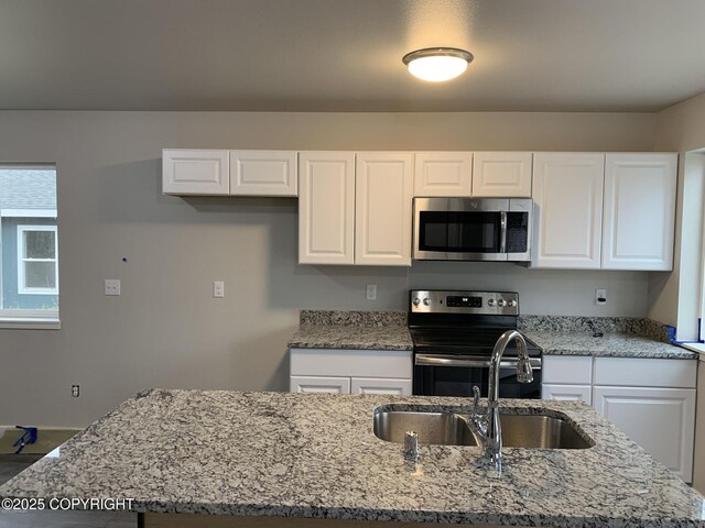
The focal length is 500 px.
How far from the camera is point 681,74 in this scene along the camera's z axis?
259 centimetres

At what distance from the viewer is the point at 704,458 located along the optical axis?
2863 millimetres

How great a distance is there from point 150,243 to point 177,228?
229 mm

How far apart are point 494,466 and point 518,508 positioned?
206 millimetres

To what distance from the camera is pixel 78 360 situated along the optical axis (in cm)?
368

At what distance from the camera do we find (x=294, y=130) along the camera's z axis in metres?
3.55

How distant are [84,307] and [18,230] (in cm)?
80

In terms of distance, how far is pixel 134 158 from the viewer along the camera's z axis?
11.8ft

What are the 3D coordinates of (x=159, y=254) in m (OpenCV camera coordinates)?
(-1.40, -0.07, 3.64)

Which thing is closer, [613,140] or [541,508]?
[541,508]

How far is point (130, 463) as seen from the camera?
4.42 feet

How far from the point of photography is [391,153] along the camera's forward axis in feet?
10.5

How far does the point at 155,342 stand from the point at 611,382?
10.0 ft

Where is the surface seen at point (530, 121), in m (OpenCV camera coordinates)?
(1.23, -0.99, 3.48)

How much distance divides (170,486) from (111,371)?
2.80m

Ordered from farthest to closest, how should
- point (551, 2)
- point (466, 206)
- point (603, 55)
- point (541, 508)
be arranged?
point (466, 206) → point (603, 55) → point (551, 2) → point (541, 508)

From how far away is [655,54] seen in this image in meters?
2.31

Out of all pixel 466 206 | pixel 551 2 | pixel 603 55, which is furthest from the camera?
pixel 466 206

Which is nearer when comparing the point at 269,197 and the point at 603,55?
the point at 603,55

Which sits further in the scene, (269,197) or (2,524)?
(269,197)

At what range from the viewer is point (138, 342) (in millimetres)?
3670

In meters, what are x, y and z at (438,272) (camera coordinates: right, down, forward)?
(0.62, 0.06, 3.58)

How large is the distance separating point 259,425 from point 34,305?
2999 mm
